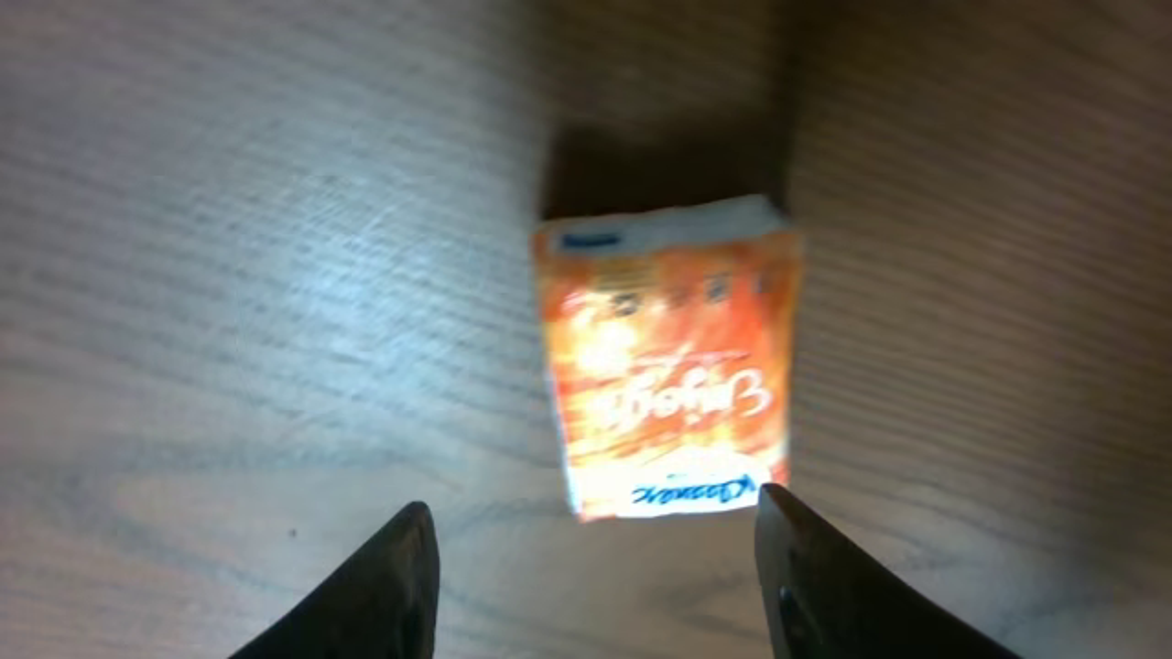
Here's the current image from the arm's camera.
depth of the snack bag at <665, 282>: 0.130 metres
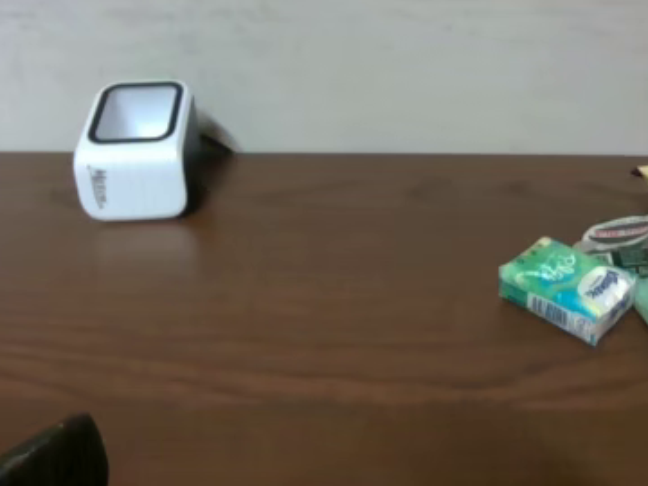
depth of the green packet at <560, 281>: 0.374 metres
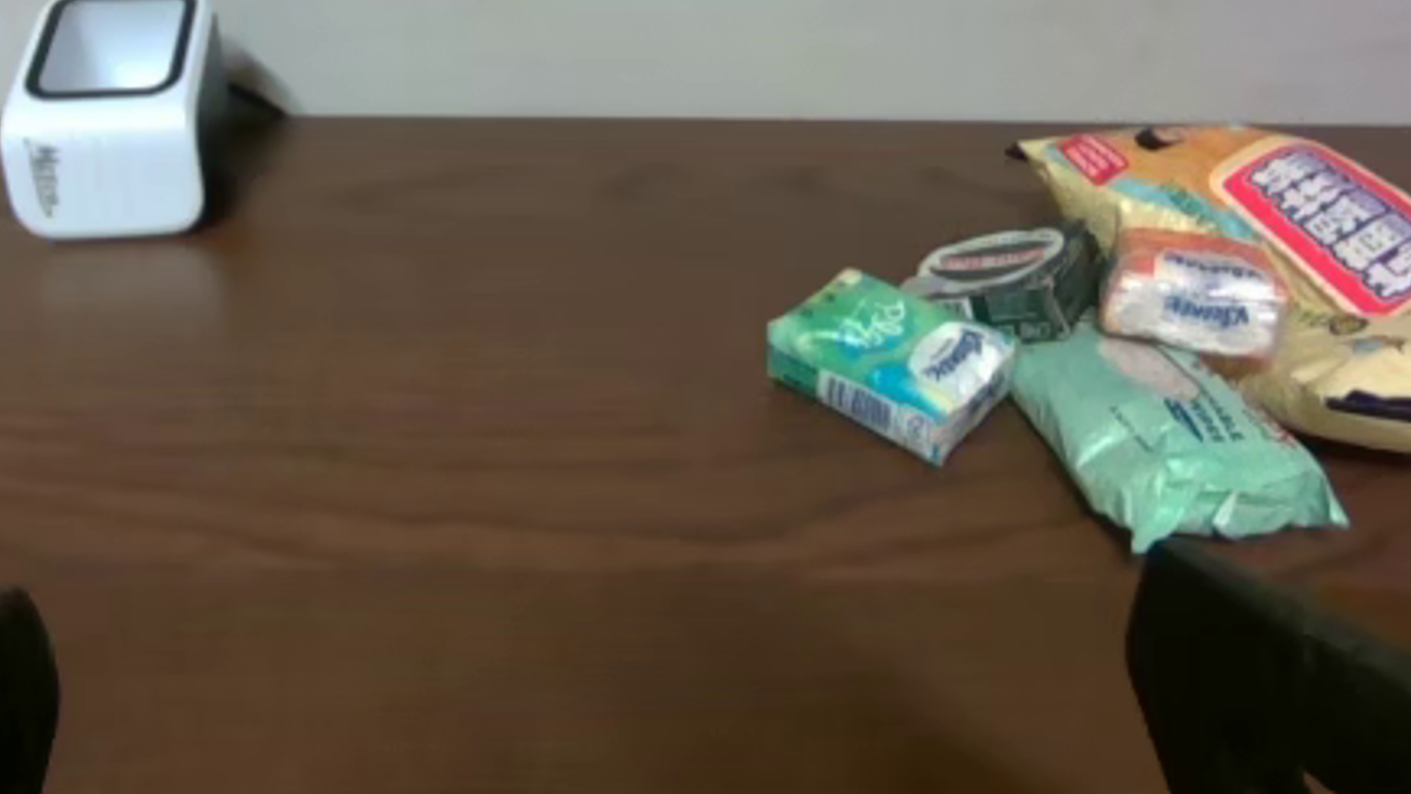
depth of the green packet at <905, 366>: 0.365 metres
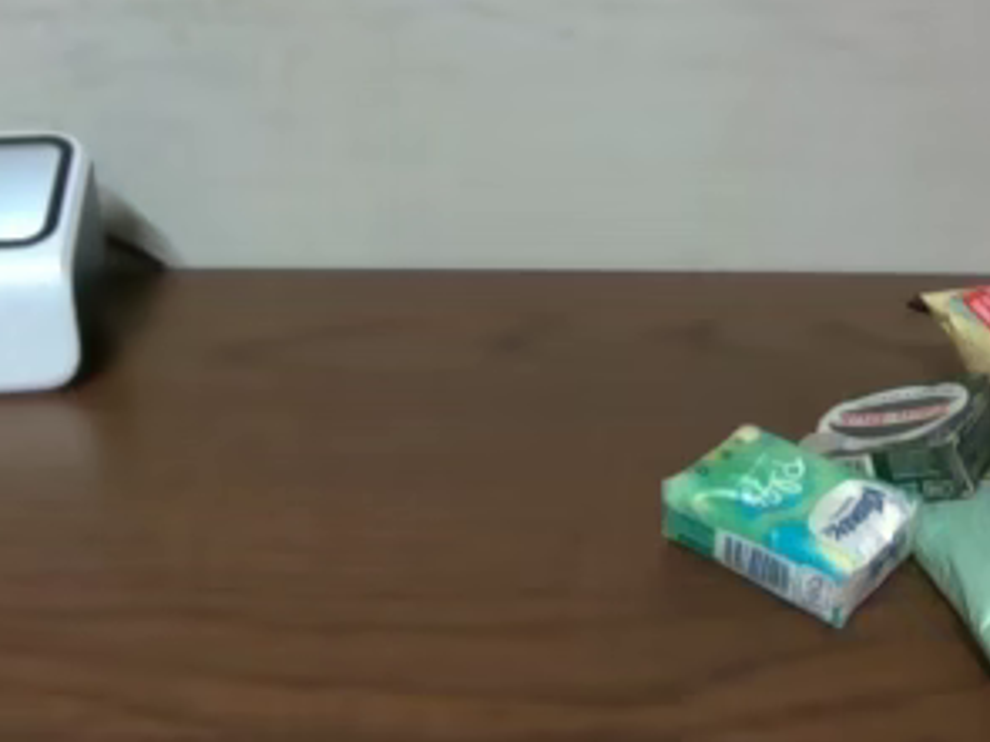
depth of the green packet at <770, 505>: 0.375 metres
